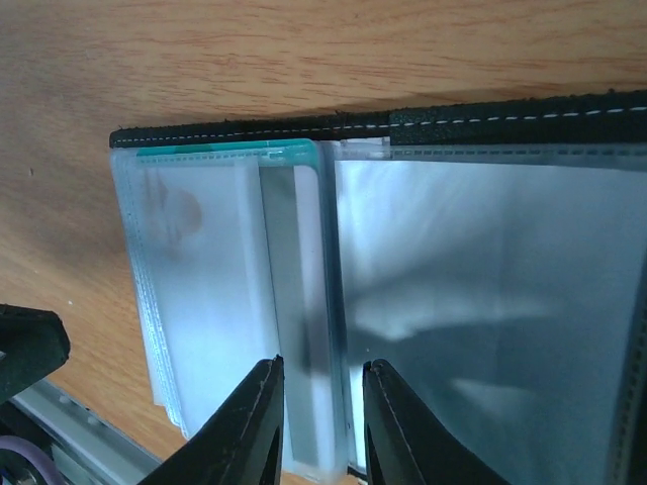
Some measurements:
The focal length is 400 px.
Depth to the surface at <475, 379>, please. Answer in inches.
It's roughly 3.4 in from the lens.

Depth to the surface at <70, 226>, please. Answer in inches.
It's roughly 6.5 in from the lens.

Depth to the surface at <124, 185>, please. Answer in inches.
It's roughly 4.5 in from the lens.

Depth to the surface at <244, 300>, please. Answer in inches.
It's roughly 4.1 in from the lens.

